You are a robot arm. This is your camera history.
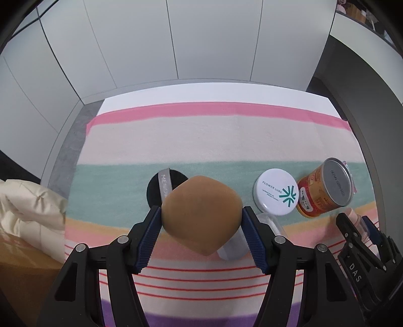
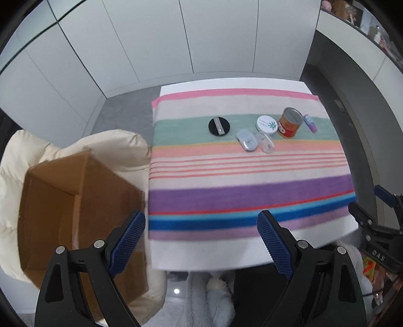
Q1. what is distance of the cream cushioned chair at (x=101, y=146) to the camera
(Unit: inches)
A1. 13.0 inches.

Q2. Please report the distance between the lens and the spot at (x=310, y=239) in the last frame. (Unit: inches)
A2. 10.0 inches.

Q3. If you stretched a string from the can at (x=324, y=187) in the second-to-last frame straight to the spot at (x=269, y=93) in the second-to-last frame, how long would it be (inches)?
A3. 8.5 inches.

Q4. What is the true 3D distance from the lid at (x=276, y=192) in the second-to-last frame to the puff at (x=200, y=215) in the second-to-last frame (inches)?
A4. 3.8 inches.

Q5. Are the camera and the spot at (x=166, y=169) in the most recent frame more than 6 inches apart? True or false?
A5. True.

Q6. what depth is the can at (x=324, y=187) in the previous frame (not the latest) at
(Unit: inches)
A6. 4.4 inches.

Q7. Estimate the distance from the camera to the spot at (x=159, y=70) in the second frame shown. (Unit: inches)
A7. 39.6 inches.

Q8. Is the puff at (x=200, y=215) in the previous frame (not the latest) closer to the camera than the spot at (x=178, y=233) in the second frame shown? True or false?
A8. True.

